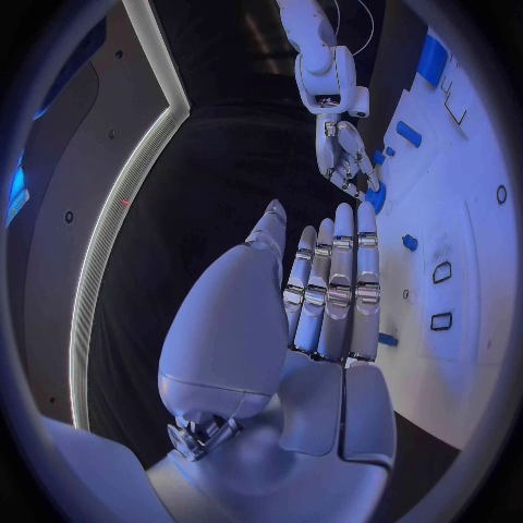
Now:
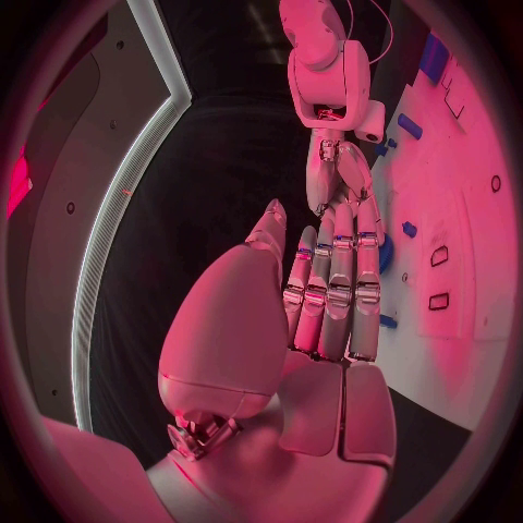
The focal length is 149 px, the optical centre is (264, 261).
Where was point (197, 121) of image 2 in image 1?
[195, 131]
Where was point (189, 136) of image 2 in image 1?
[187, 147]
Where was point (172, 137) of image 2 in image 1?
[171, 148]
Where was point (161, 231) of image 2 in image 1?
[159, 242]
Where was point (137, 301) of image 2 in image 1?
[135, 312]
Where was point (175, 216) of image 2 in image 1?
[173, 227]
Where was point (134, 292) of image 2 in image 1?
[132, 303]
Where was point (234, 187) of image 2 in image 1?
[232, 199]
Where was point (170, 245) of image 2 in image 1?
[168, 257]
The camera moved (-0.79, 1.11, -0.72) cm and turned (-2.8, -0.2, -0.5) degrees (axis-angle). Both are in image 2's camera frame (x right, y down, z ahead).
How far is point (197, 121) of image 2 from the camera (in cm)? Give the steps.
Match in image 1: (195, 131)
Lens distortion: too large to triangulate
Depth ≈ 94.2 cm
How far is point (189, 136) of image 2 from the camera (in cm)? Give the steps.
Match in image 1: (187, 147)
Lens distortion: too large to triangulate
Depth ≈ 90.6 cm
